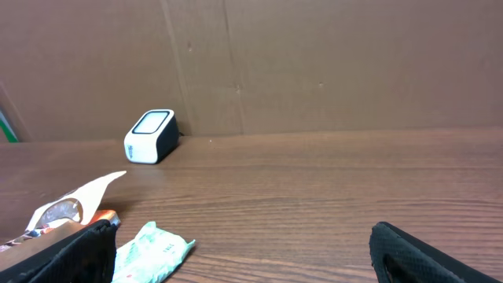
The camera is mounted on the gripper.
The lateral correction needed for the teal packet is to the left.
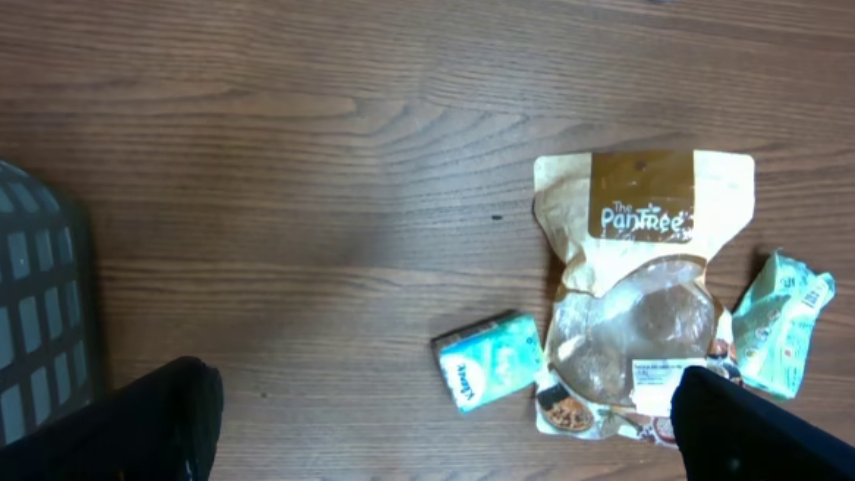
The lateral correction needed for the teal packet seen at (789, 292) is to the right.
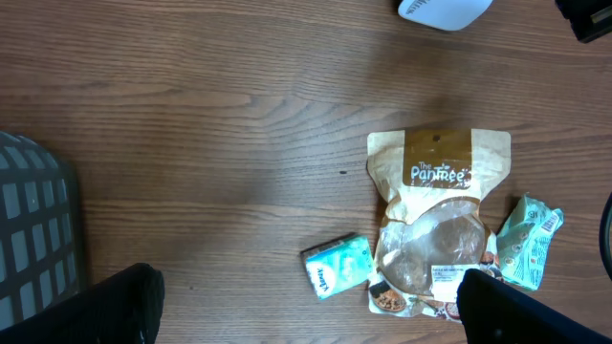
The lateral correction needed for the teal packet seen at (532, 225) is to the right.
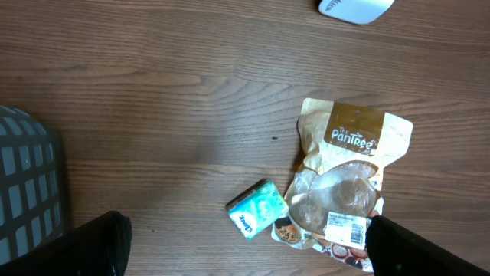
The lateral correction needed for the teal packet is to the right.
